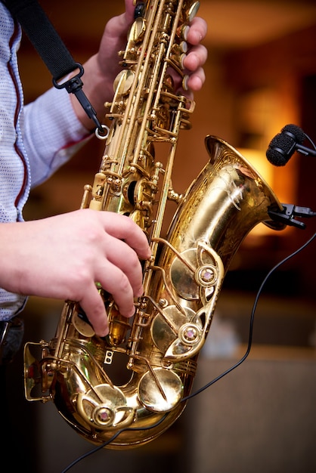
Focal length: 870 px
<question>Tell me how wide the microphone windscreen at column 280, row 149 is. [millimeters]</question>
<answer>approx. 22 mm</answer>
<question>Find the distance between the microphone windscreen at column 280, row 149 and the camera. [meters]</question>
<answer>approx. 0.860 m</answer>
